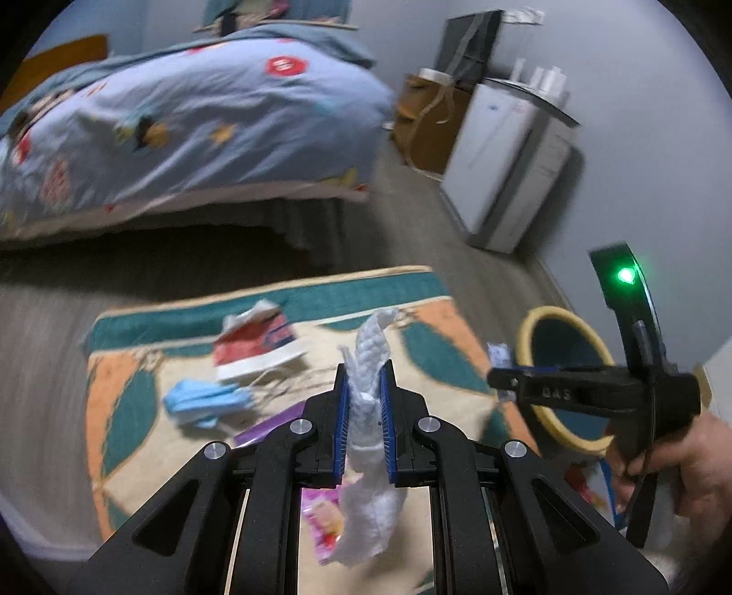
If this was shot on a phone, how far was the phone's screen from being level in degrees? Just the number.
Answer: 42
